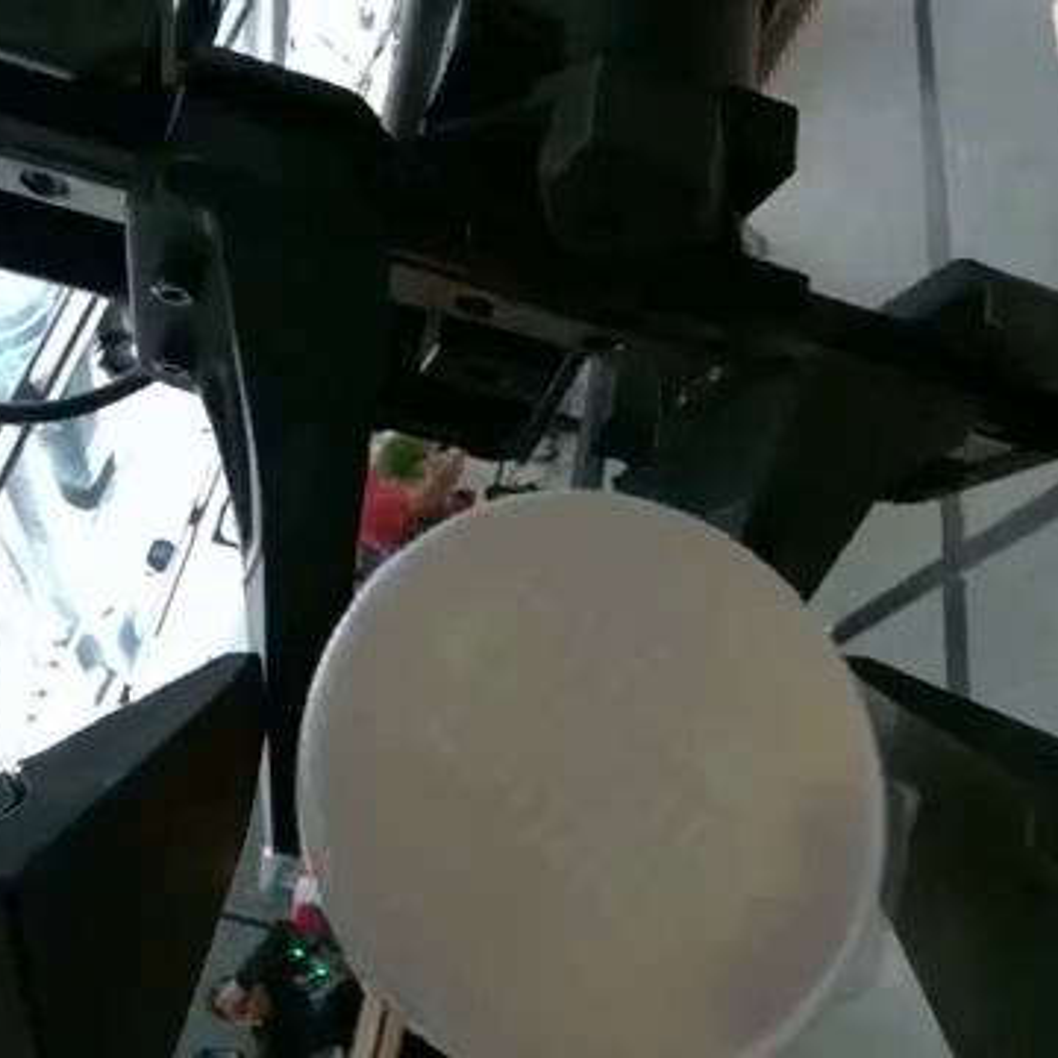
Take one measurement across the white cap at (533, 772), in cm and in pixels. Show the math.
Physical size ≈ 4.7 cm
Endpoints: (298, 772), (880, 772)
Apparent size = 880 - 298 = 582 px
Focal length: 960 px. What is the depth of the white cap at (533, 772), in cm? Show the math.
Distance = focal length × physical size / apparent size = 960 × 4.7 / 582 = 7.8 cm
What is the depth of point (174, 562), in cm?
403.0
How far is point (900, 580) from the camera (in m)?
2.341
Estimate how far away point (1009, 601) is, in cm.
190.9
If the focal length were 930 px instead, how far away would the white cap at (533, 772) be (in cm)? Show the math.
Distance = focal length × physical size / apparent size = 930 × 4.7 / 582 = 7.5 cm
